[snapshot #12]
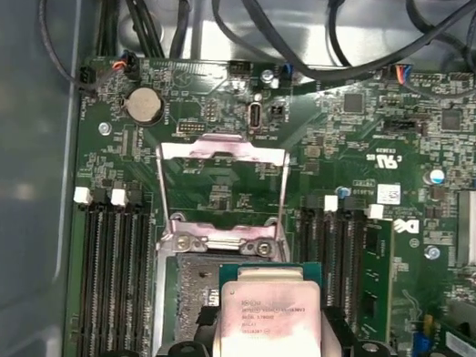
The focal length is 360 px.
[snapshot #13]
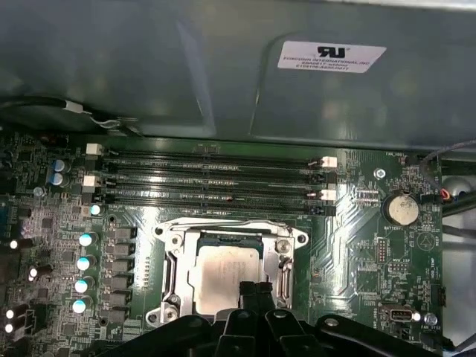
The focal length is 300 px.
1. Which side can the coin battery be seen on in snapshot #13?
Right.
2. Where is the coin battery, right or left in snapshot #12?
Left.
